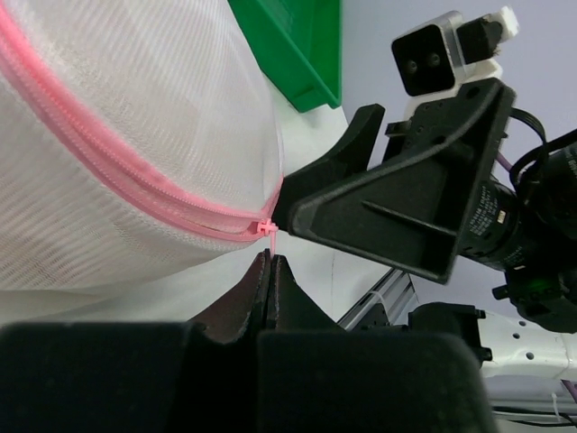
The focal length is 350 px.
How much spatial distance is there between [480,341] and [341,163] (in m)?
0.284

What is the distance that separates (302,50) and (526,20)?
0.358 metres

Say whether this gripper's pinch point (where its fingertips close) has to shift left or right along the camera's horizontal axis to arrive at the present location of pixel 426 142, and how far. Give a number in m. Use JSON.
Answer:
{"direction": "right", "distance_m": 0.072}

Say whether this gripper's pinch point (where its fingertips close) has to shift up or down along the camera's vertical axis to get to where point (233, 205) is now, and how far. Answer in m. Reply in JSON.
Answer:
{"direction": "up", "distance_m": 0.023}

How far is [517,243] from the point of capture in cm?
22.7

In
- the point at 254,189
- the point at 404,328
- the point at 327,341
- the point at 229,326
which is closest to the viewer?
the point at 327,341

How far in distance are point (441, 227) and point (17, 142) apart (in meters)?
0.164

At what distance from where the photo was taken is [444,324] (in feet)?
1.311

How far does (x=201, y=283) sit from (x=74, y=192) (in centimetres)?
21.6

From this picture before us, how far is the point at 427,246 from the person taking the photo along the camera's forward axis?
174 mm

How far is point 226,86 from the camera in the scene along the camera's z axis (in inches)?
5.46

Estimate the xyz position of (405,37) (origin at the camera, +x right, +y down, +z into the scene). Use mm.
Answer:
(77, -119, 229)

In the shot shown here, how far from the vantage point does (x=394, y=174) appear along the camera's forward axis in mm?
163

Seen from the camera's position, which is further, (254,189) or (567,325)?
(567,325)

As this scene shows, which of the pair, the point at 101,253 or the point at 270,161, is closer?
the point at 101,253

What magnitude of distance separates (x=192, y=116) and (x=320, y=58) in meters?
0.534

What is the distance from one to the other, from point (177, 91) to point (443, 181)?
131 millimetres

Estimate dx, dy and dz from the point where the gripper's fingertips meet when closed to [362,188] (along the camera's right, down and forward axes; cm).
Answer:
(4.0, -3.1, 0.8)

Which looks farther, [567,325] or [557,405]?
[557,405]

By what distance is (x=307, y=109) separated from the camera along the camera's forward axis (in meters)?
0.522

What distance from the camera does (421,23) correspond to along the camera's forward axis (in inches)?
25.10

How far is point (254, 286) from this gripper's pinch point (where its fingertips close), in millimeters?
45

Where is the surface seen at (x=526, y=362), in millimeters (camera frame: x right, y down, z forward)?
(246, 148, 360)

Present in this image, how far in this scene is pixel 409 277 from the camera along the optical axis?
740 mm

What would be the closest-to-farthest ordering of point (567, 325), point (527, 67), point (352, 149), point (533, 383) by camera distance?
point (352, 149)
point (567, 325)
point (527, 67)
point (533, 383)

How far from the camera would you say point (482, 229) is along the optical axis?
21.1 centimetres

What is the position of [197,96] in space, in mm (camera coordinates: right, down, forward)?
(-31, -42, 121)
